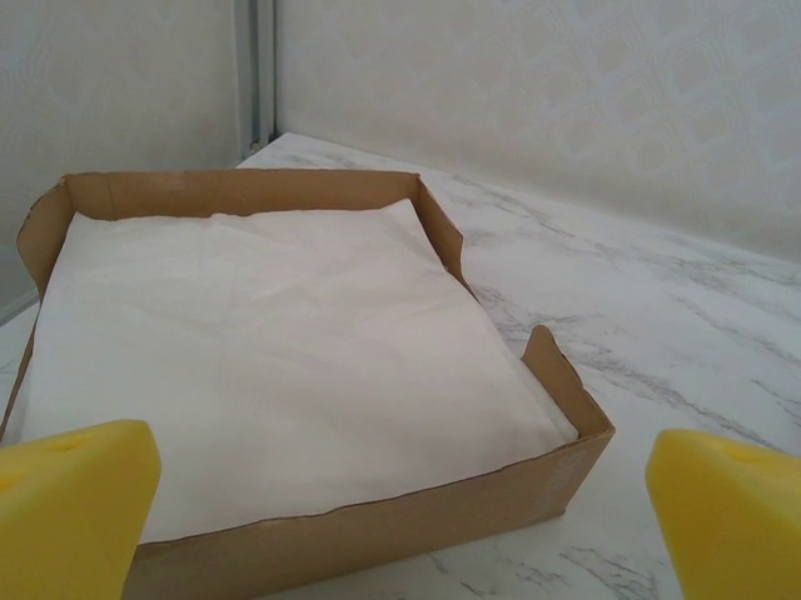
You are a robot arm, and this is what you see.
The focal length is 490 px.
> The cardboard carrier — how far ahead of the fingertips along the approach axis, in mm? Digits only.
19
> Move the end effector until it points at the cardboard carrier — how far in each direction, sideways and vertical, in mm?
39 left, 65 down
